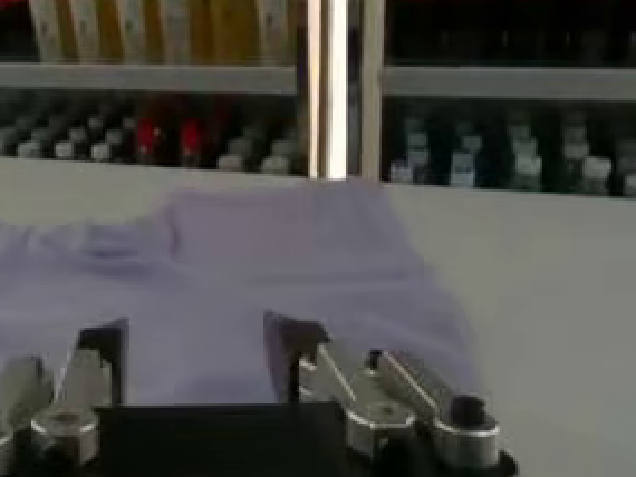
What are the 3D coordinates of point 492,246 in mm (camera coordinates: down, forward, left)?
(3, 452, -97)

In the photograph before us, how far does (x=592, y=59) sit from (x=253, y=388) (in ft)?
2.570

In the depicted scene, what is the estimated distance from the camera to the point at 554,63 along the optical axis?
97.8 cm

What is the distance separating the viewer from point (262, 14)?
1.009 m

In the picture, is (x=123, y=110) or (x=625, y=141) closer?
(x=625, y=141)

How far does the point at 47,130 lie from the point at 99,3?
29.6 cm

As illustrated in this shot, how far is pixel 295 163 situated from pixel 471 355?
79.7 centimetres

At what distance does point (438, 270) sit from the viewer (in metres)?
0.430

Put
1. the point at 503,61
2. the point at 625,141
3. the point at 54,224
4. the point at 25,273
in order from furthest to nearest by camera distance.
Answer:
the point at 625,141 > the point at 503,61 > the point at 54,224 > the point at 25,273

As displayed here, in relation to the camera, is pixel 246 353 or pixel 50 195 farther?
pixel 50 195

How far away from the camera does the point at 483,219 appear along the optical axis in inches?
18.85

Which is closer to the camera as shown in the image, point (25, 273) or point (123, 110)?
point (25, 273)

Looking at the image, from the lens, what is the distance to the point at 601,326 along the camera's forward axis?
1.271ft

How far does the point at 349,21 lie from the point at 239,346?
64.5 centimetres

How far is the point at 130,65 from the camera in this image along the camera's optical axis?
1065 millimetres

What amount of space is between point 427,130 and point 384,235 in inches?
30.51

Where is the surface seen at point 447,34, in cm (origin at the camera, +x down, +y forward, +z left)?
(-26.8, 99.6, -16.5)

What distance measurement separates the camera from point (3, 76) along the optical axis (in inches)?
43.22

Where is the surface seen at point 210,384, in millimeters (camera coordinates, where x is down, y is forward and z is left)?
(67, 343, 50)

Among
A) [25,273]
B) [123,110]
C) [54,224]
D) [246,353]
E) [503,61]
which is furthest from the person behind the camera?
[123,110]

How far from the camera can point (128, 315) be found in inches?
15.39

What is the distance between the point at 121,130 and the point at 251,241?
2.706ft

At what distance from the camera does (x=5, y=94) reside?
1345 millimetres
